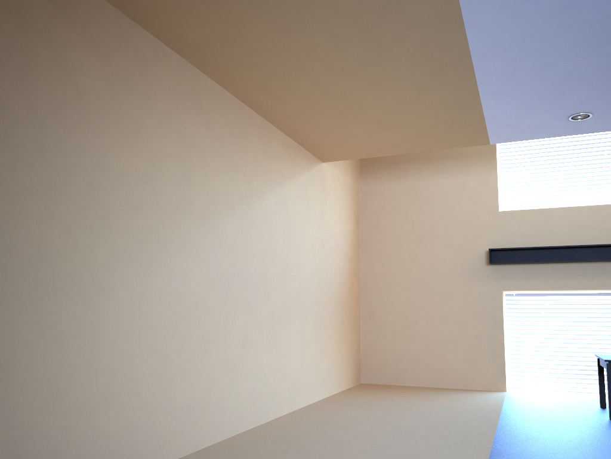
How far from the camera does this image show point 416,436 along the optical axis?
15.1ft

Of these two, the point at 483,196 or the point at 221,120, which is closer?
the point at 221,120

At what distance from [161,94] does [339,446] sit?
10.0ft

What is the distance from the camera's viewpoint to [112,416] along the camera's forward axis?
129 inches

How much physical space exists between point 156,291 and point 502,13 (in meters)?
3.00

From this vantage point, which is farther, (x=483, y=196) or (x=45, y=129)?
(x=483, y=196)

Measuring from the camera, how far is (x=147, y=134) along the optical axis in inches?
146

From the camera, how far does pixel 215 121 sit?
455 cm

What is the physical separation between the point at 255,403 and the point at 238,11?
133 inches

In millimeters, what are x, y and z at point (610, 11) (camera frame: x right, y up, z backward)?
(1995, 1517, -3457)

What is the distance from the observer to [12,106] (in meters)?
2.72

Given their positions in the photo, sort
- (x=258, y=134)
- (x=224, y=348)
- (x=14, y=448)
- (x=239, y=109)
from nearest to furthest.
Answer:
1. (x=14, y=448)
2. (x=224, y=348)
3. (x=239, y=109)
4. (x=258, y=134)

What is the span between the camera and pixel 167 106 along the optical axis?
3.94 m

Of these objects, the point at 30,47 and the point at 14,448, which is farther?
the point at 30,47

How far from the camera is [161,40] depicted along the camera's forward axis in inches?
152

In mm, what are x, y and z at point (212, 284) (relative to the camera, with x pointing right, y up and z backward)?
(-771, -343, -4397)

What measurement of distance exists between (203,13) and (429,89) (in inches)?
83.7

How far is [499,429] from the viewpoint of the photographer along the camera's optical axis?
492cm

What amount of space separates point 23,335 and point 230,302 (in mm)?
2070

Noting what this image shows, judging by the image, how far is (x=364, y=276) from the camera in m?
8.31

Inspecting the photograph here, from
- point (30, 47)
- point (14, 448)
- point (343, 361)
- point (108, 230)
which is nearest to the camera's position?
point (14, 448)

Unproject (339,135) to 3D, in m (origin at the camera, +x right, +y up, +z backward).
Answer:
(0.38, 1.20, -5.91)

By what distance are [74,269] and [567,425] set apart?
4657 mm
